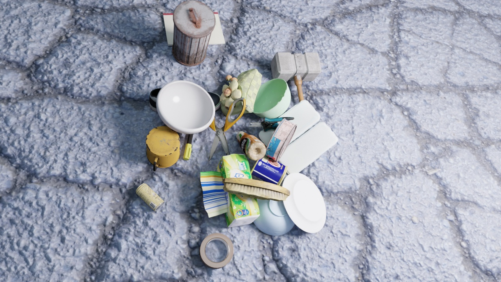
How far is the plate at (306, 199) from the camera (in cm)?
108.0
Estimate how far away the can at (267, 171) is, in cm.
109.8
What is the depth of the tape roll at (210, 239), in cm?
100.5
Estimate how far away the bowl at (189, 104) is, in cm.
107.9
